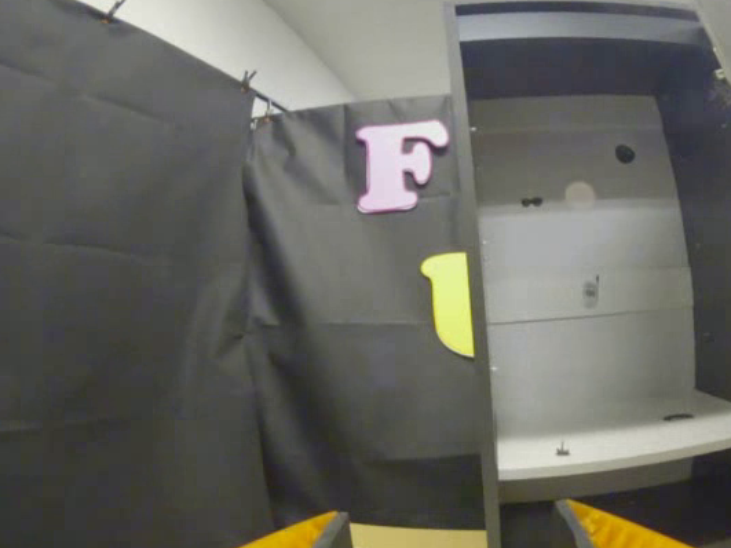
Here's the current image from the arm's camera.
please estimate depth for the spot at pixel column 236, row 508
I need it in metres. ~0.905 metres
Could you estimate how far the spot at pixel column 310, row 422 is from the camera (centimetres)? ~104.2 centimetres
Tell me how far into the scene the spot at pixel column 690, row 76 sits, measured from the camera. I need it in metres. ~0.470 metres
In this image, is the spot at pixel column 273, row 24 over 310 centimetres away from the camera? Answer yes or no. no
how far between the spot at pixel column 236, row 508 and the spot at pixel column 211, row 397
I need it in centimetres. ~32.2 centimetres
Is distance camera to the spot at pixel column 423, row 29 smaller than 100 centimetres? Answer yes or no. no
